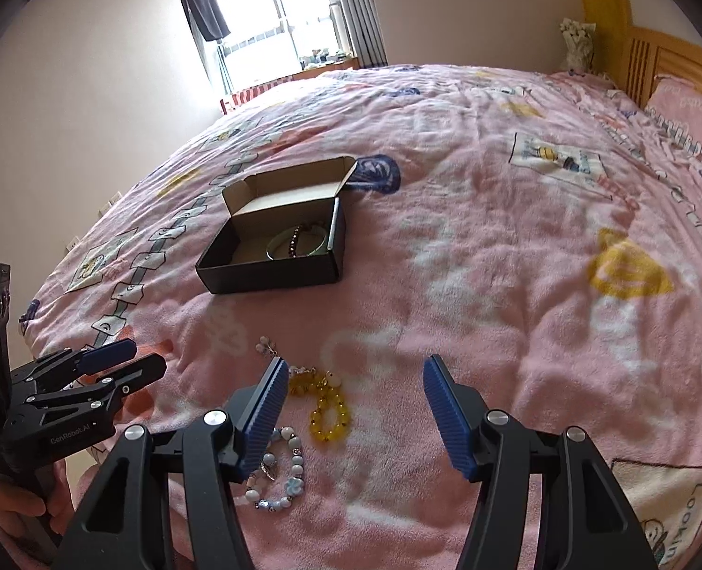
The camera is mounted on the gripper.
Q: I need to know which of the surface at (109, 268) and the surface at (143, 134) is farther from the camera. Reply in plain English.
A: The surface at (143, 134), it's more distant.
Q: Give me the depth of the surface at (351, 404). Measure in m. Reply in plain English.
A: I'd estimate 0.195 m.
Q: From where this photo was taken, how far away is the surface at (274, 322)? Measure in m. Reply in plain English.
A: Looks like 0.257 m.
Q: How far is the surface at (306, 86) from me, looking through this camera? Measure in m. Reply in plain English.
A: Looks like 1.090 m.
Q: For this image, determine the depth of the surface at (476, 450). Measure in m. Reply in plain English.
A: About 0.064 m from the camera.
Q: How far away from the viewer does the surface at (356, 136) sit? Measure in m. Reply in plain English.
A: Around 0.502 m.
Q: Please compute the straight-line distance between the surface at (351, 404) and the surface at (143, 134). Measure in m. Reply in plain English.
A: About 2.053 m, straight-line.
